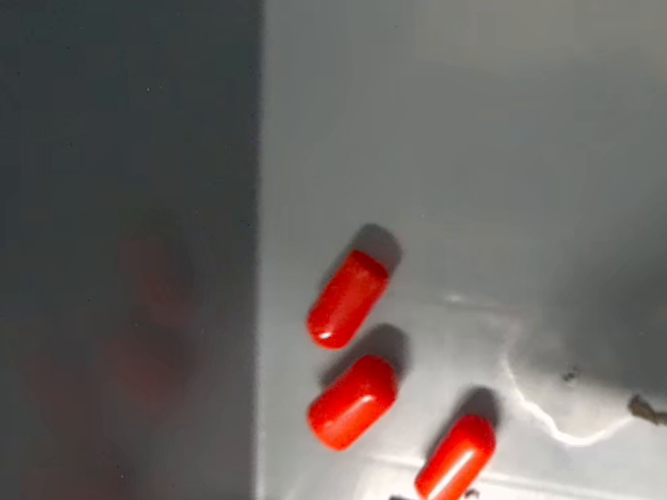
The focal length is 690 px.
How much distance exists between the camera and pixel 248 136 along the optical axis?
0.451ft

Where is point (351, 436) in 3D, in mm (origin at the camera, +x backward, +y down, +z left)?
(-136, 34, -5)

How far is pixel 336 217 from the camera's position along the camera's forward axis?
138mm

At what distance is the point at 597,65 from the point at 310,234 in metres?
0.063

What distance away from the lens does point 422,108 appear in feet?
0.418

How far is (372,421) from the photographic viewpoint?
13.4 centimetres

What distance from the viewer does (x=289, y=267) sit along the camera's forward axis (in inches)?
5.66

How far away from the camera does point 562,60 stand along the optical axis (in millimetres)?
116

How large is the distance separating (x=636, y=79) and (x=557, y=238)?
30 millimetres

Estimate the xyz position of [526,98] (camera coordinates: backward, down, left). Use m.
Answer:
(-0.120, -0.026, -0.036)

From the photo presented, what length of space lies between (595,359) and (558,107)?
0.044 meters

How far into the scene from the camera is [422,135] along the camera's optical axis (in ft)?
0.421

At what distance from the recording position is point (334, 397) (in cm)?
13.6

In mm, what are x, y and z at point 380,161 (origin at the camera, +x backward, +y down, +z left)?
(-132, -16, -10)

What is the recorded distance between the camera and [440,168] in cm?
12.8

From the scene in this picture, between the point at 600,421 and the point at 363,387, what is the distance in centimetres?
4.6
